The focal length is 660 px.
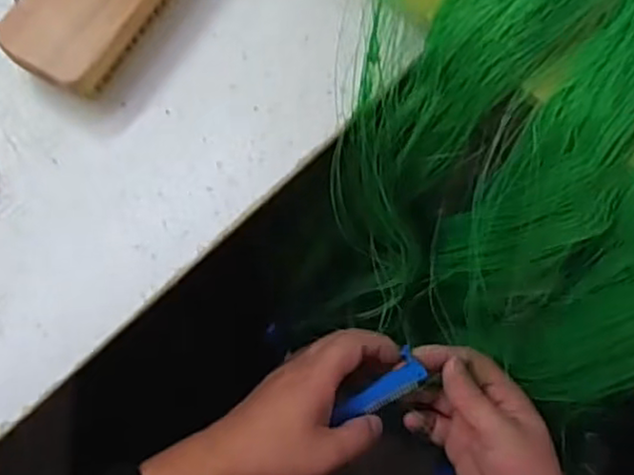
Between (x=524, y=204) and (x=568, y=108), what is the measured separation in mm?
60

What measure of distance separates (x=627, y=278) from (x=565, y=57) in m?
0.136

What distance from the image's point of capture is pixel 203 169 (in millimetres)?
399

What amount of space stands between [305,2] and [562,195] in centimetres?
19.8

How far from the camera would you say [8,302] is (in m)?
0.374

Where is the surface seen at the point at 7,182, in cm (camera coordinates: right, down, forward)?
(-18.6, -3.3, 39.2)

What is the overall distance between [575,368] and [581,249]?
85 mm

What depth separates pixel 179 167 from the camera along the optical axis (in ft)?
1.307

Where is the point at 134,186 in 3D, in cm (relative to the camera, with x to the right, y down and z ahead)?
(-11.0, -3.0, 39.5)

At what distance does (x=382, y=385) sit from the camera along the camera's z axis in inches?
18.54

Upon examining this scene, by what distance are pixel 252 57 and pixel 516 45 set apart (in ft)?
0.517

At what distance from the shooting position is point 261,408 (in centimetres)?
43.1

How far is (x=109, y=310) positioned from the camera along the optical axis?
377 millimetres

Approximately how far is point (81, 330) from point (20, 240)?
0.065 meters

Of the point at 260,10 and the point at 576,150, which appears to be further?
the point at 260,10

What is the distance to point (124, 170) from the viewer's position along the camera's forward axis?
1.306 feet

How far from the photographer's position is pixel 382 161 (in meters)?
0.437

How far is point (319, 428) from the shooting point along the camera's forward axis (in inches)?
16.79

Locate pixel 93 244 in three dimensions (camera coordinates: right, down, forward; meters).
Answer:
(-0.132, 0.004, 0.386)
